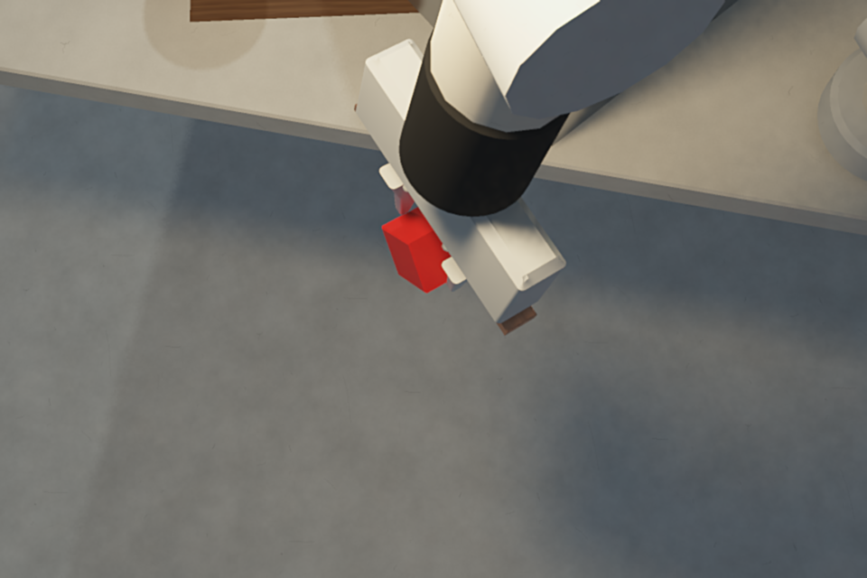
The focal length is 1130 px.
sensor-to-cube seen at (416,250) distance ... 21.8 inches
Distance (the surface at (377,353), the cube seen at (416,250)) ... 34.5 inches
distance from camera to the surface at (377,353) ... 56.0 inches
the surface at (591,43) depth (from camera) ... 12.6 inches
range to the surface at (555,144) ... 30.3 inches
